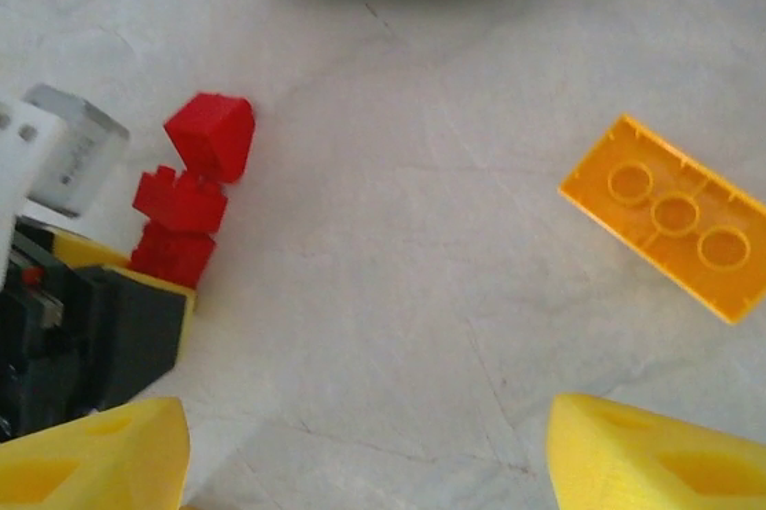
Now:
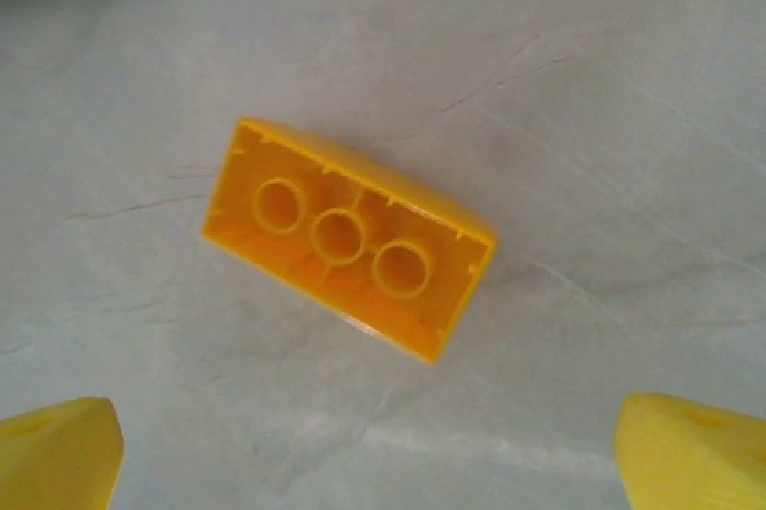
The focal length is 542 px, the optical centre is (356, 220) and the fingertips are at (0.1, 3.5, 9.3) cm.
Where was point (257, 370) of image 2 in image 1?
[530, 317]
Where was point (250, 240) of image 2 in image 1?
[597, 202]
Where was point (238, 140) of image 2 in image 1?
[614, 129]
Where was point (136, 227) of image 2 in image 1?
[463, 184]
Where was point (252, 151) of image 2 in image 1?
[620, 140]
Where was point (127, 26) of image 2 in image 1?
[513, 41]
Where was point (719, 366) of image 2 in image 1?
out of view
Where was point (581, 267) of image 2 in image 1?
out of view
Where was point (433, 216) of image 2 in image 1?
out of view
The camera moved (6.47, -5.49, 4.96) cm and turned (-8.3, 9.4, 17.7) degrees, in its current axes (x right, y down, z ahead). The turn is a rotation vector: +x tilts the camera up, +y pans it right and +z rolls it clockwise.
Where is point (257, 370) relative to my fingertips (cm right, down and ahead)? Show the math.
In image 1: (530, 317)
Lens distortion: small
With the camera's turn undone = (530, 317) rotated by (8.3, -9.4, -17.7) degrees = (444, 195)
Parallax in x = 444 - 257 = 187 px
Pixels from centre = 444 - 356 = 88 px
Depth = (focal length · move right - pixels from centre · move ahead) / parallax = (542 · 6.47 - 88 · 4.96) / 187 = (3506.74 - 436.48) / 187 = 3070.26 / 187 = 16.4 cm
Right of the camera = (x - centre x) · depth / focal length = (257 - 356) · 16.4 / 542 = -3.0 cm
Down from the camera = (y - centre y) · depth / focal length = (370 - 220) · 16.4 / 542 = 4.5 cm
From the fingertips = (right, down, depth) - fingertips = (-3.0, 4.5, 16.4) - (0.1, 3.5, 9.3) = (-3.1, 1.0, 7.1) cm
Between the fingers? no
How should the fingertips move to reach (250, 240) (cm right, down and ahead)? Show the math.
In image 1: (597, 202)
Lens distortion: small
With the camera's turn undone = (597, 202) rotated by (8.3, -9.4, -17.7) degrees = (475, 69)
Parallax in x = 475 - 250 = 225 px
Pixels from centre = 475 - 356 = 119 px
Depth = (focal length · move right - pixels from centre · move ahead) / parallax = (542 · 6.47 - 119 · 4.96) / 225 = (3506.74 - 590.24) / 225 = 2916.5 / 225 = 13.0 cm
Right of the camera = (x - centre x) · depth / focal length = (250 - 356) · 13.0 / 542 = -2.5 cm
Down from the camera = (y - centre y) · depth / focal length = (240 - 220) · 13.0 / 542 = 0.5 cm
From the fingertips = (right, down, depth) - fingertips = (-2.5, 0.5, 13.0) - (0.1, 3.5, 9.3) = (-2.6, -3.0, 3.7) cm
Between the fingers? no
